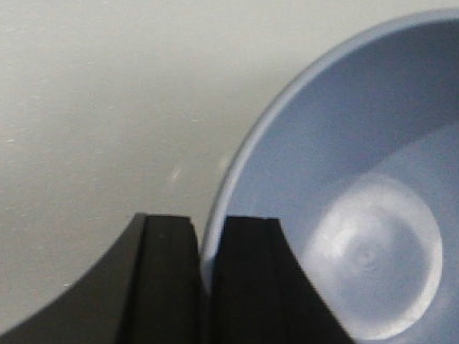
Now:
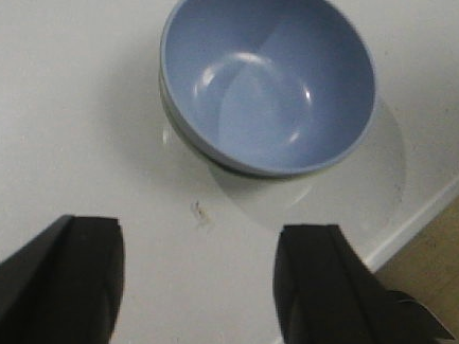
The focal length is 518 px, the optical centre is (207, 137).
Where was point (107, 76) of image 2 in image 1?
[155, 139]
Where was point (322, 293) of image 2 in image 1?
on the gripper
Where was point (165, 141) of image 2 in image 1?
hidden
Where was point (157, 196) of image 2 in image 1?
hidden
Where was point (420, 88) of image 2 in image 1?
out of view
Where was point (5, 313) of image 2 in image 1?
on the gripper
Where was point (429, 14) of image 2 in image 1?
out of view
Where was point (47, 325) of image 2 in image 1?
on the gripper
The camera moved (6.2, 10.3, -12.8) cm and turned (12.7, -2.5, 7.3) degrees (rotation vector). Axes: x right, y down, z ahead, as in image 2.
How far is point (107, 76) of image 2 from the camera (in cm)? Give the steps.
In image 1: (155, 139)
Lens distortion: small
Corrected for the turn = (155, 139) rotated by (-12.7, 2.5, -7.3) degrees = (185, 261)
Parallax in y = 261 - 76 = 185 px
Pixels from centre = 261 - 137 = 124 px
Depth = (focal length * move down - pixels from centre * move ahead) / parallax = (518 * 10.3 - 124 * (-12.8)) / 185 = (5335.4 - (-1587.2)) / 185 = 6922.6 / 185 = 37.4 cm
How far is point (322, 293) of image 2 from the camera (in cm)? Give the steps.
In image 1: it moves with the camera, so can't triangulate
Depth by eye: about 9.1 cm
